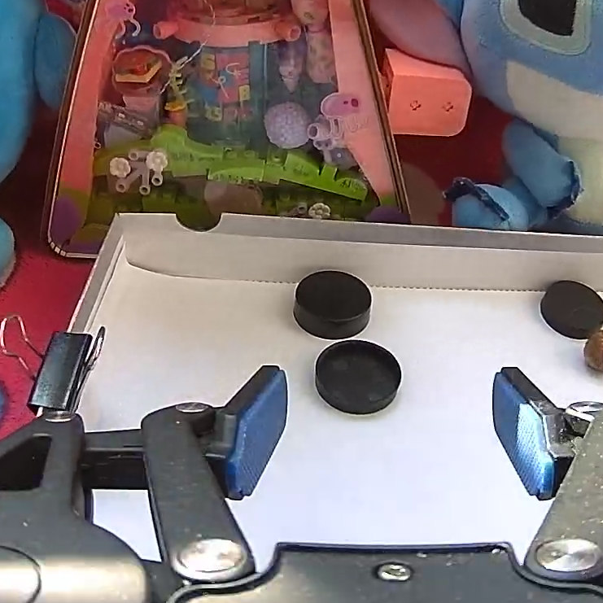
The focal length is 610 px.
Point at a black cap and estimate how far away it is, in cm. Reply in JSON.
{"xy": [359, 377], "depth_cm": 23.1}
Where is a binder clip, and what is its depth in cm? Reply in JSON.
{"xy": [68, 371], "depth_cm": 17.4}
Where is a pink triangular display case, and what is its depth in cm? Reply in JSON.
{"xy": [227, 45], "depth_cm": 24.1}
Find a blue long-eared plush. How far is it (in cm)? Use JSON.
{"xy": [585, 45], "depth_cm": 24.5}
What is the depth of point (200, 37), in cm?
23.7
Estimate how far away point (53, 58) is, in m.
0.227
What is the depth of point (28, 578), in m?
0.048
